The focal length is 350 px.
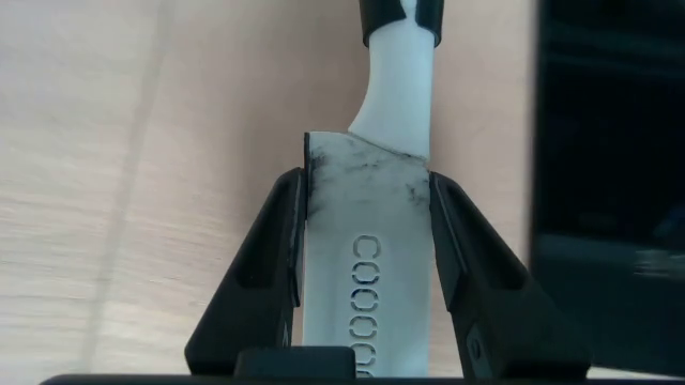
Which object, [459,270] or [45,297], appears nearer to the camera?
[459,270]

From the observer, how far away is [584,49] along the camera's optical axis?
21.4 cm

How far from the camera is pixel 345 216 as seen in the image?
4.93 inches

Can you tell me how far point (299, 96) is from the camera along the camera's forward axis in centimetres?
20.1

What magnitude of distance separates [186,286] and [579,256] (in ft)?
0.686

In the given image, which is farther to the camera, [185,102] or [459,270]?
[185,102]

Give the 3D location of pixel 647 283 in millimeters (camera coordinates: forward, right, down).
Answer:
(189, 167, 50)

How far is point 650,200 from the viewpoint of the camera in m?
0.199

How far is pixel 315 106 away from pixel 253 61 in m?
0.046

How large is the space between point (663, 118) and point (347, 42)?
0.196 m

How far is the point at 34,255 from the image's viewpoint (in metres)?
0.174

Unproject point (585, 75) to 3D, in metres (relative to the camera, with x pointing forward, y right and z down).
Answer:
(0.211, 0.149, -0.071)

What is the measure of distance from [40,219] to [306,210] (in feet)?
0.496

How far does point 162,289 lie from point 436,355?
141 mm

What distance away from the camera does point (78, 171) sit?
0.605ft

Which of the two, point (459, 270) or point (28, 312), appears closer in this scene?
point (459, 270)

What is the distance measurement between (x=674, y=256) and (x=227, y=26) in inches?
11.33

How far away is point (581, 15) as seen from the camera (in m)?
0.220

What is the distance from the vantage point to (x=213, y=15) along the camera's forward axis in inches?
8.25

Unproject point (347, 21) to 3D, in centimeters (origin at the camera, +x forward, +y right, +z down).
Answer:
(21.4, 0.4, -10.5)

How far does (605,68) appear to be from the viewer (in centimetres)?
21.3
